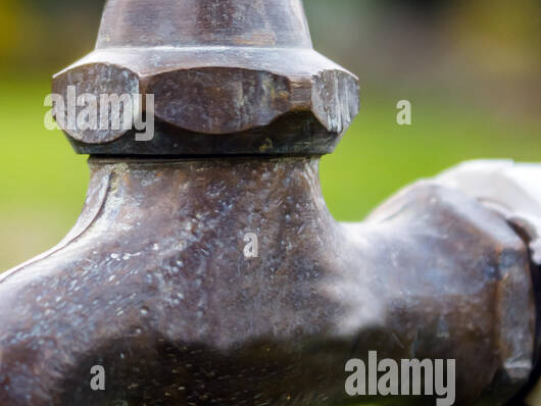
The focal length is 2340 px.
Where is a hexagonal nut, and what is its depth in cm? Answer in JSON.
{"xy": [206, 106], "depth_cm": 22.3}
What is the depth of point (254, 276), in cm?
22.8
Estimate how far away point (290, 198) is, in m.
0.232
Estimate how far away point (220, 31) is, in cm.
23.0
